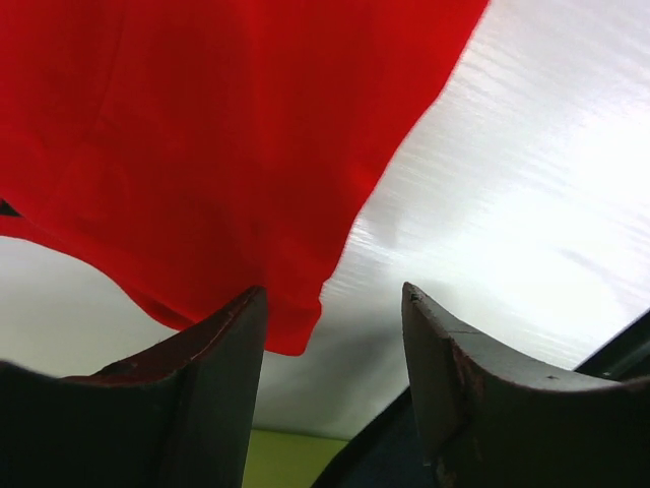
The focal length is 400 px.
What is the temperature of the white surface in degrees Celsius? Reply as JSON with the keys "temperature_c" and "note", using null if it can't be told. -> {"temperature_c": null, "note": "The temperature can't be told from a photo."}
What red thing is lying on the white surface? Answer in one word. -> Cloth
Which would the camera see as farther away: the point at (92, 301) or the point at (391, 61)? -> The point at (92, 301)
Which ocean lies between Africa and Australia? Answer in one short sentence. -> The Indian Ocean lies between Africa and Australia.
Is the point at (307, 186) farther from the camera than the point at (304, 286), or is it the other way around? -> The point at (304, 286)
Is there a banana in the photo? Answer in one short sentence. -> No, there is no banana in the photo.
